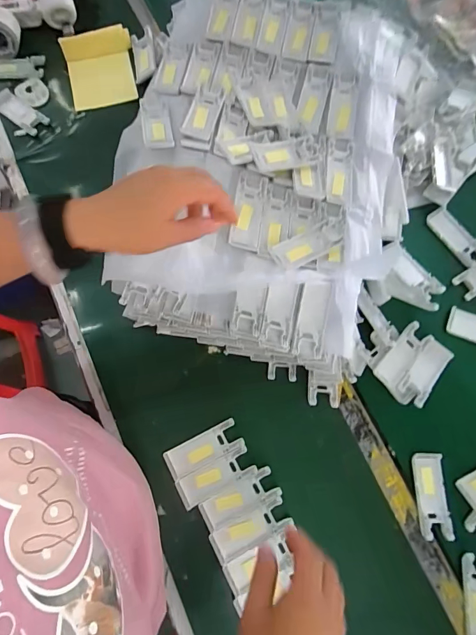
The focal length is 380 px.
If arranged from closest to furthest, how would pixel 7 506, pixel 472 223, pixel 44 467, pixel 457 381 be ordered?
pixel 7 506 < pixel 44 467 < pixel 457 381 < pixel 472 223

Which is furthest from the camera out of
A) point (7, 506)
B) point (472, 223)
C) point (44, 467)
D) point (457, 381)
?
point (472, 223)

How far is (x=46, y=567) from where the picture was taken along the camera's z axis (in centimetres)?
18.4

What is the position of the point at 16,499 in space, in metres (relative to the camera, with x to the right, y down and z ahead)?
(-0.119, 0.098, 0.187)

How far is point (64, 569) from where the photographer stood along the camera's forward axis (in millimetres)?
188

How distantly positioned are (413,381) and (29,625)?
54.2cm

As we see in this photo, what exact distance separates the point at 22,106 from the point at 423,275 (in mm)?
734

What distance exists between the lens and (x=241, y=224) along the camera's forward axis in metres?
0.500

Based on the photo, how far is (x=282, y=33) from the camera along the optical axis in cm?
61.2

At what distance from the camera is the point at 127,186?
12.26 inches

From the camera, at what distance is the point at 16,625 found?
160 millimetres

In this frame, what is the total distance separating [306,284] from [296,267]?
2.6 cm

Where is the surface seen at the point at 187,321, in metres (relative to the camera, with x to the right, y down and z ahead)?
(-0.068, 0.006, 0.481)

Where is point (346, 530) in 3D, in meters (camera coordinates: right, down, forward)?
(0.140, 0.287, 0.517)

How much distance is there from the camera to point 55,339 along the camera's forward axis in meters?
1.300

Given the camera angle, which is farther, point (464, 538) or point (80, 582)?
point (464, 538)

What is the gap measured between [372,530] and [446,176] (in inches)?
21.90

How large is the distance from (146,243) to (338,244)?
29.4cm

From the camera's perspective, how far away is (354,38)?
0.608m

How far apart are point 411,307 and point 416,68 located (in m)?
0.388

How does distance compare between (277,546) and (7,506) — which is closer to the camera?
(7,506)

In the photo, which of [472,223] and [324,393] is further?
[472,223]

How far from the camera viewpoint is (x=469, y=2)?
811mm
